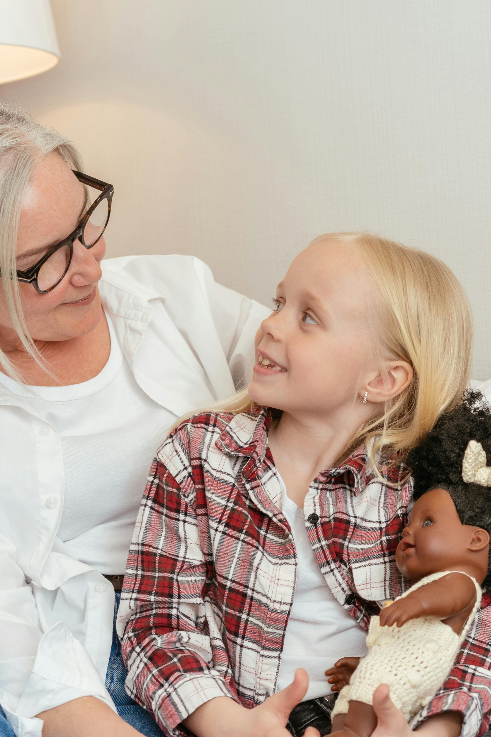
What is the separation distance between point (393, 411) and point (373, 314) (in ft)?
0.41

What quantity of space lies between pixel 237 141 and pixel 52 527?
829 mm

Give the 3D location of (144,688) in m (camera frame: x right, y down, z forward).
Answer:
(-0.11, 0.36, 0.96)

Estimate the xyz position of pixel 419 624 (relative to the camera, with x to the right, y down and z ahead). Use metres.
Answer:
(0.17, 0.25, 0.86)

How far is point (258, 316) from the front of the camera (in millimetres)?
1337

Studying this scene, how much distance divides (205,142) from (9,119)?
1.98 ft

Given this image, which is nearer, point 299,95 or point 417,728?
point 417,728

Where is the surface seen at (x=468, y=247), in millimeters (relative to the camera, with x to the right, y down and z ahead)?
(345, -187, 1348)

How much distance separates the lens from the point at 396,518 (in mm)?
1020

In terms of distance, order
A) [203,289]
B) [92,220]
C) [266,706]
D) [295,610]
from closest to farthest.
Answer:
[266,706]
[295,610]
[203,289]
[92,220]

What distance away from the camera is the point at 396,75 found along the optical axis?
138 cm

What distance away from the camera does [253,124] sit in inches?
62.1

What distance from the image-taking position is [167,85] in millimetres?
1702

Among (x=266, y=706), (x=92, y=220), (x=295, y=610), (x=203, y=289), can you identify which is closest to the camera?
(x=266, y=706)

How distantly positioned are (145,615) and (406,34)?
0.96 meters

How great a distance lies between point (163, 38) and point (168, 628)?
1.17 m

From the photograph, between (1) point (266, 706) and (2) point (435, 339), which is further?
(2) point (435, 339)

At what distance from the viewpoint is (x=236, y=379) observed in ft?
4.39

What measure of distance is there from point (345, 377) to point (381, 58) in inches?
25.0

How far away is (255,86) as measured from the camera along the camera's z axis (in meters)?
1.57

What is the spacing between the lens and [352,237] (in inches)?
42.4

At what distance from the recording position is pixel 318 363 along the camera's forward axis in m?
1.01

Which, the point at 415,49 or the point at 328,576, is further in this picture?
the point at 415,49
